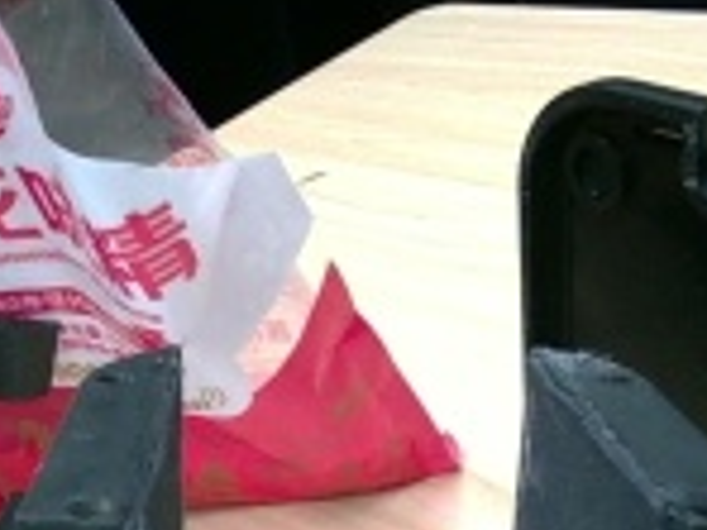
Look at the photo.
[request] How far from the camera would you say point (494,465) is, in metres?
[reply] 0.311 metres
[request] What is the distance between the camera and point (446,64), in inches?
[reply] 23.9 inches
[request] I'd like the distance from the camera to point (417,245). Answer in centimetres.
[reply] 43.7 centimetres
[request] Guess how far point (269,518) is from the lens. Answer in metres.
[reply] 0.313 metres
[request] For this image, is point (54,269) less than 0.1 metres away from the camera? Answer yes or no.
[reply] No
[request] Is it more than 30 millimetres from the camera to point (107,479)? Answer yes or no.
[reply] Yes
